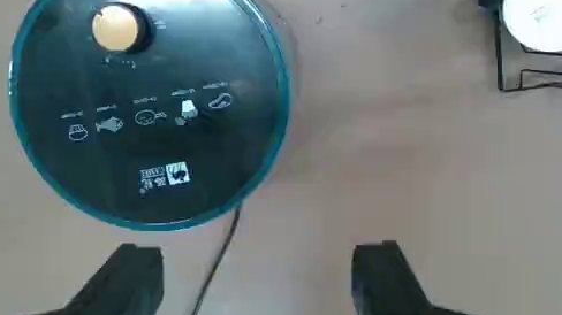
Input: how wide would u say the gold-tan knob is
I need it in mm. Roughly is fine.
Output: 33 mm wide.
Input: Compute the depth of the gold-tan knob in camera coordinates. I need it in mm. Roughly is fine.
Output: Its depth is about 301 mm.
